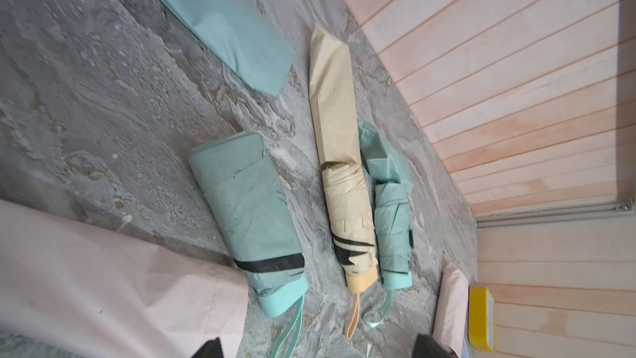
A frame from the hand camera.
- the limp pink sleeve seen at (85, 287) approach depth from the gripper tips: 0.039 m
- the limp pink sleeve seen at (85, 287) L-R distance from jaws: 0.126 m to the left
